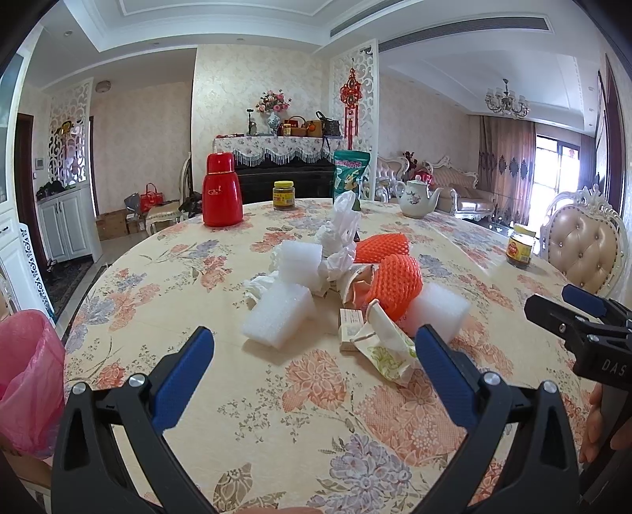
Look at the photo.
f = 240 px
| foreground pick, the spot at (444,110) vs the spot at (206,216) | the spot at (206,216) |
| the spot at (351,373) camera range | 0.24 m |
| the spot at (362,73) distance to camera | 2.16 m |
| depth reading for the spot at (429,316) | 0.26 m |
| farther object (the spot at (301,169) | the spot at (407,152)) | the spot at (407,152) |
| Distance (the spot at (351,373), the spot at (407,152)) | 4.13 m |
